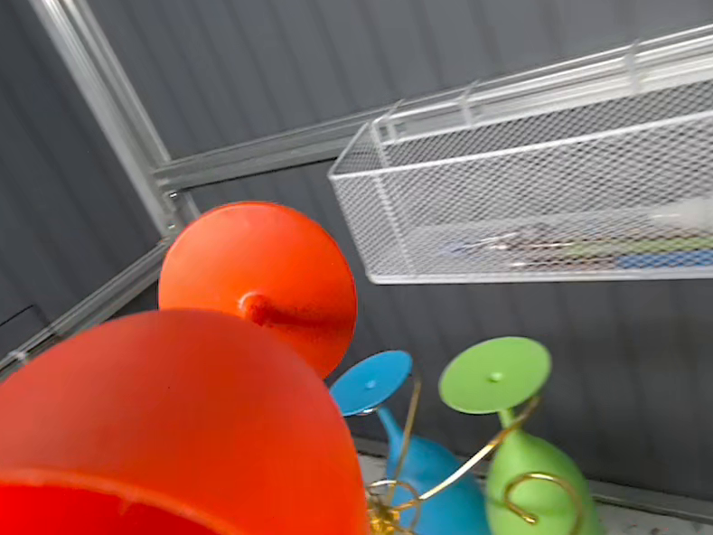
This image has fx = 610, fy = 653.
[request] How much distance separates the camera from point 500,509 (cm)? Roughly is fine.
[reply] 41 cm
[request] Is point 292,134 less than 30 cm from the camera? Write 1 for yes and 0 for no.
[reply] 0
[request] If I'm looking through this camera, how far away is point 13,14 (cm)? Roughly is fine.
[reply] 78 cm
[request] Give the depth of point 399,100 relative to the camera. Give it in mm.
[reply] 617 mm
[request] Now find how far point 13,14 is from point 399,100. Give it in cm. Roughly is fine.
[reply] 52 cm
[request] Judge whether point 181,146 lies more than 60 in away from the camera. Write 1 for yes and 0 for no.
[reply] 0
